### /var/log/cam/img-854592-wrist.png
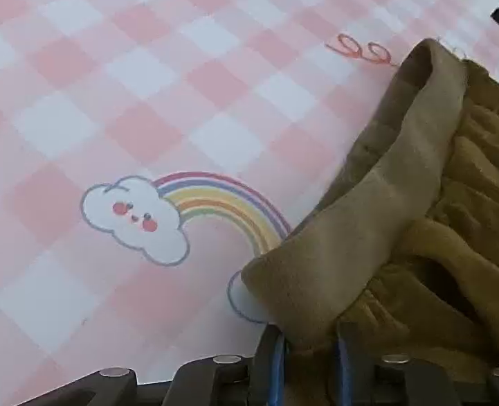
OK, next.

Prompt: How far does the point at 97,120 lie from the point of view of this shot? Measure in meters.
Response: 0.200

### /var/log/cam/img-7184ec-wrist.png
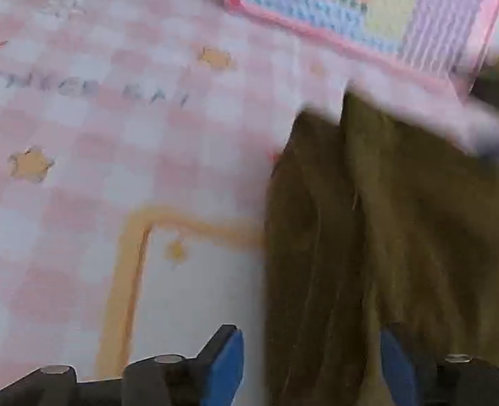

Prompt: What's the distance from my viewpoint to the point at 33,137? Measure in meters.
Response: 0.284

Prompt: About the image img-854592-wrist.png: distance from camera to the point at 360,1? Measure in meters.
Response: 0.355

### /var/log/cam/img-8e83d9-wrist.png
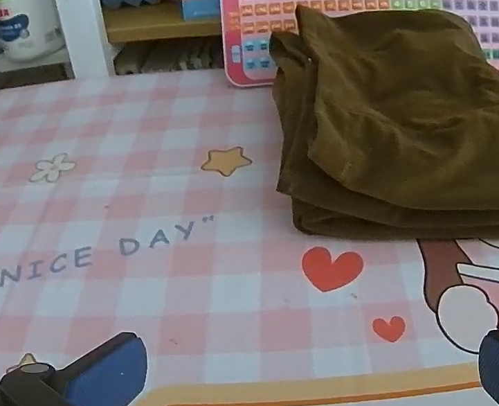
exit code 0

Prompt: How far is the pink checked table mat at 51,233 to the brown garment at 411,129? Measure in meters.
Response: 0.239

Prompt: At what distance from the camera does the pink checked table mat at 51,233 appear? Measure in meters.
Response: 0.327

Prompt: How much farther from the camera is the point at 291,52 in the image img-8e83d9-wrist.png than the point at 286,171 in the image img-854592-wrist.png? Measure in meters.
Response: 0.132

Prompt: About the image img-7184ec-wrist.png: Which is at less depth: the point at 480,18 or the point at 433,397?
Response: point at 433,397

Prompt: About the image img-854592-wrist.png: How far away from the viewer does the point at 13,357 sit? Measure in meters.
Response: 0.138

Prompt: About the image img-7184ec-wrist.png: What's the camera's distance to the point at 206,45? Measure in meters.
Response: 0.431

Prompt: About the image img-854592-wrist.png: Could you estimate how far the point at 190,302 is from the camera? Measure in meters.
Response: 0.172

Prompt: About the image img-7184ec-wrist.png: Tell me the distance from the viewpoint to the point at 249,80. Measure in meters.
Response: 0.414

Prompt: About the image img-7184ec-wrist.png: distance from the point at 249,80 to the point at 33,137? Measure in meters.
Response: 0.190

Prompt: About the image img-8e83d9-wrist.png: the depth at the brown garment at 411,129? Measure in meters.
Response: 0.298

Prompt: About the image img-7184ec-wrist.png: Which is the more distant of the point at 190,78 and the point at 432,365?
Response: point at 190,78

